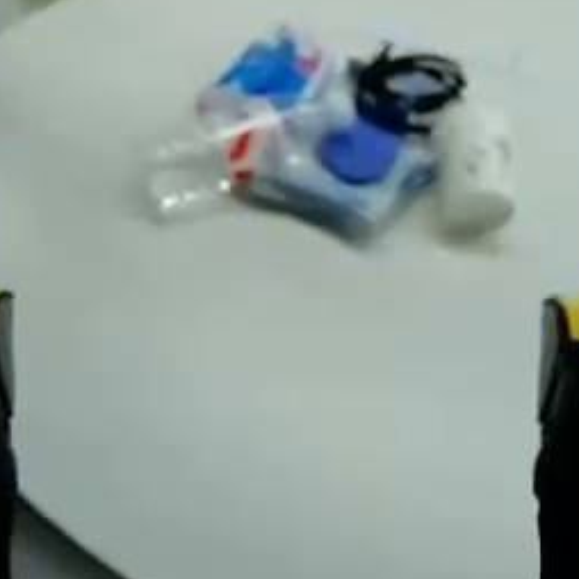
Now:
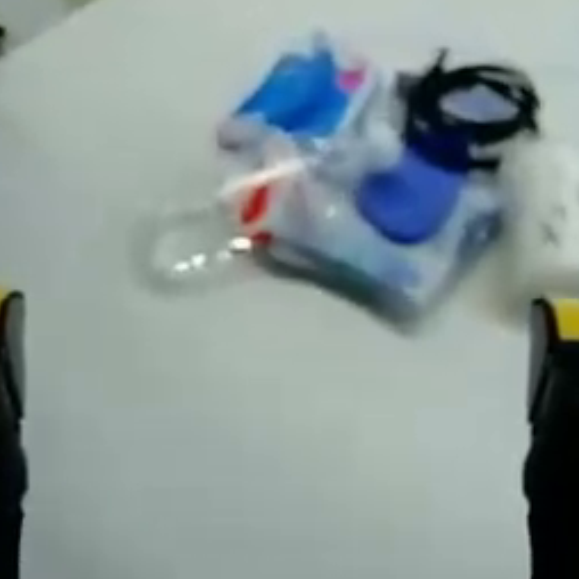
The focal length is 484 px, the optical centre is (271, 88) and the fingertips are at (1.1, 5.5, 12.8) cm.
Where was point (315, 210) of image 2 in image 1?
[285, 157]
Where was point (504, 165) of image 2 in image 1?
[436, 129]
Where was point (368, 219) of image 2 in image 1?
[327, 167]
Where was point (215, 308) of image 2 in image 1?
[199, 235]
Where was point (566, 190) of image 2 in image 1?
[485, 138]
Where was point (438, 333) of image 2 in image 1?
[387, 252]
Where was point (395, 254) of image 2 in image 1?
[350, 192]
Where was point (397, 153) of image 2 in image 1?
[351, 116]
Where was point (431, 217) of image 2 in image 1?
[379, 166]
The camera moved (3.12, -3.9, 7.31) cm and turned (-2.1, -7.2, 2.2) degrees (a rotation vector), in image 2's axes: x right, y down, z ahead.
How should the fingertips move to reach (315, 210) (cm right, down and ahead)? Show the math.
In image 1: (285, 157)
Lens distortion: small
Corrected for the turn = (285, 157) rotated by (2.1, 7.2, -2.2) degrees = (349, 138)
Shift in y = 138 - 210 = -72 px
Pixels from centre = 138 - 88 = 50 px
Depth = (focal length × move down - pixels from centre × move ahead) / shift = (484 × (-3.9) - 50 × 7.31) / (-72) = (-1887.6 - 365.5) / (-72) = -2253.1 / (-72) = 31.3 cm
Right of the camera ≈ 2.9 cm
Down from the camera ≈ 8.2 cm
Offset = (right, down, depth) - fingertips = (2.9, 8.2, 31.3) - (1.1, 5.5, 12.8) = (1.8, 2.7, 18.5) cm
Is that point where the fingertips would close? no
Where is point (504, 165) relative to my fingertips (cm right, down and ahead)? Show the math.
In image 1: (436, 129)
Lens distortion: too large to triangulate
Estimated depth ≈ 26.8 cm
Right of the camera ≈ 14.2 cm
Down from the camera ≈ 4.7 cm
Offset = (right, down, depth) - fingertips = (14.2, 4.7, 26.8) - (1.1, 5.5, 12.8) = (13.1, -0.8, 14.0) cm
Is that point where the fingertips would close? no
